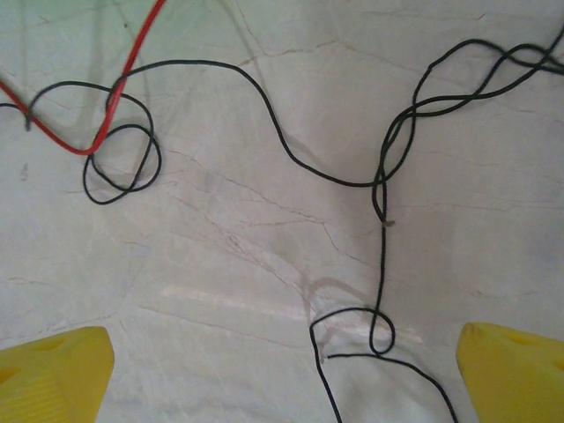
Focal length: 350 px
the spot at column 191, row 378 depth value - 20.3 cm.
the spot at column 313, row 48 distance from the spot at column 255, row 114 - 4.2 cm.
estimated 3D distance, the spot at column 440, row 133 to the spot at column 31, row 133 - 23.3 cm.
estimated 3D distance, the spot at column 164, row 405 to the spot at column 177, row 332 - 5.0 cm.
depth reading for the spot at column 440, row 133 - 15.4 cm.
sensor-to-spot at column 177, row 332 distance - 20.1 cm.
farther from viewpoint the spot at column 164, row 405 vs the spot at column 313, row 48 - The spot at column 164, row 405.
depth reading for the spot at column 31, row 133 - 21.2 cm.
